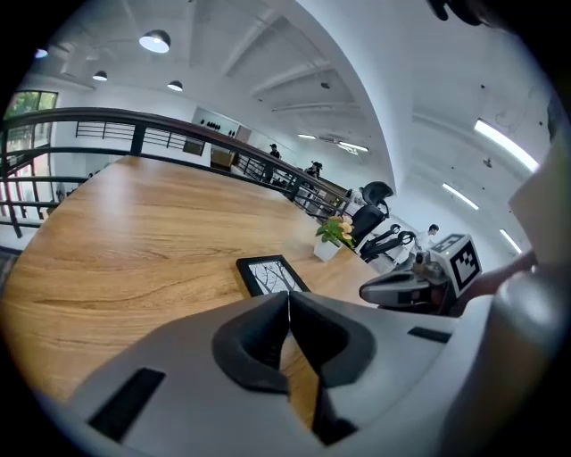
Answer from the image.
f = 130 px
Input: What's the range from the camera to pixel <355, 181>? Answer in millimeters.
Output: I'd estimate 4765 mm.
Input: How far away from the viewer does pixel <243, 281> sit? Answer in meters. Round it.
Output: Depth: 0.21 m.
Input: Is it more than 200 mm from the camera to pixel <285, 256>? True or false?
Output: true
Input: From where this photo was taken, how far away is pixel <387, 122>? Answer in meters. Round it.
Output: The depth is 1.44 m.
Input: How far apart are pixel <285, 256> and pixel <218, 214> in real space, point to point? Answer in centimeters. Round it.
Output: My estimate is 22 cm.
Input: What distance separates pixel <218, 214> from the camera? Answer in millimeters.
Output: That's 355 mm.
